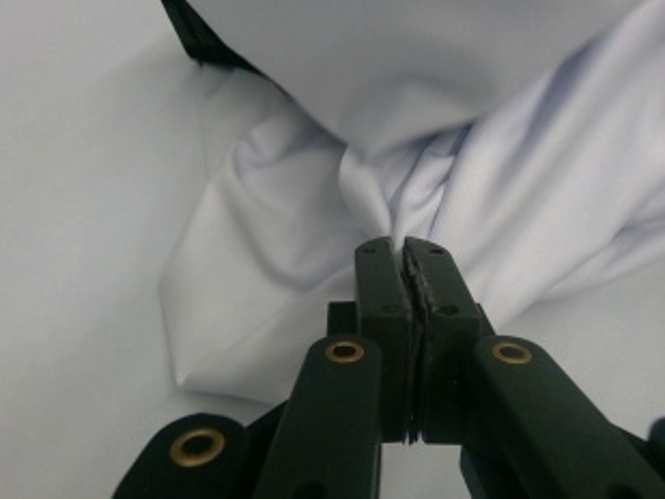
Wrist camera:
The spot at pixel x=145, y=403 lies at roughly 130mm from the camera.
Of the spot at pixel x=74, y=239 and the cloth seen at x=547, y=173, nearest the camera position is the cloth seen at x=547, y=173.
Between the spot at pixel x=65, y=24 and the spot at pixel x=52, y=338, the one that lies farther from the camera is the spot at pixel x=65, y=24.
Behind the spot at pixel x=485, y=246, at a greater camera distance, sits the spot at pixel x=218, y=78, by 65mm.
The range from the camera to the spot at pixel x=493, y=93 is 124mm.
The distance separating the cloth seen at x=547, y=173 and the spot at pixel x=485, y=246 is roughly 29mm.
